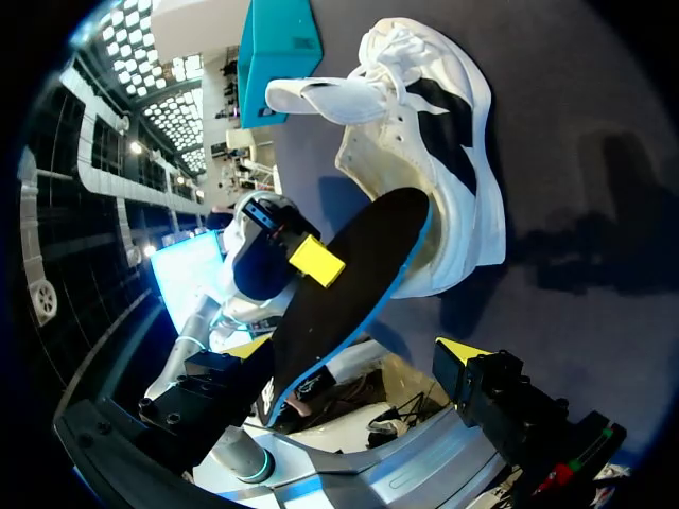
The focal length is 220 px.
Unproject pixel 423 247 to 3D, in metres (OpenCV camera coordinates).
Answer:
(0.050, -0.009, 0.155)

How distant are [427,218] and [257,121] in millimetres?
662

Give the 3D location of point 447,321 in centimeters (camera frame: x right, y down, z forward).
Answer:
(12.7, 8.4, 27.9)

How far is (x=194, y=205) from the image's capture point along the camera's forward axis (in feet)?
17.32

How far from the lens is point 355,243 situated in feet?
0.53

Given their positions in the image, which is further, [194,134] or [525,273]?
[194,134]

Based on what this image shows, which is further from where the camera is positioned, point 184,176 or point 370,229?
point 184,176

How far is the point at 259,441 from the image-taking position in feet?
1.42

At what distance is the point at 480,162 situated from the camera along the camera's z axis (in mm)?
152

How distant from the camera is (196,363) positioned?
66 millimetres

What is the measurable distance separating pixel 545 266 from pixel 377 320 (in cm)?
36.5

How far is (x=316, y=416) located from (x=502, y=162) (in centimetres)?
323.7

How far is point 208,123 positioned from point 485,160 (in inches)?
305.88

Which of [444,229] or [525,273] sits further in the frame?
[525,273]

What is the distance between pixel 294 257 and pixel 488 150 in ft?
0.64

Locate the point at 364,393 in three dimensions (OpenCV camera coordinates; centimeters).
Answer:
(13.6, 184.0, 268.8)

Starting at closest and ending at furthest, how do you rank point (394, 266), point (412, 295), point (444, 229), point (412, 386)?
point (394, 266), point (444, 229), point (412, 295), point (412, 386)

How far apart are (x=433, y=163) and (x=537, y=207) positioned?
0.346ft

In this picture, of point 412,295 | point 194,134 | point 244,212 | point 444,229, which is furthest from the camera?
point 194,134

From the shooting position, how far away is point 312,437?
7.278 feet

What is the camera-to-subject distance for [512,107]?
0.12 meters

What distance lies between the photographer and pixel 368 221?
16.8 centimetres

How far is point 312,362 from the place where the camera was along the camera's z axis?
0.404 ft
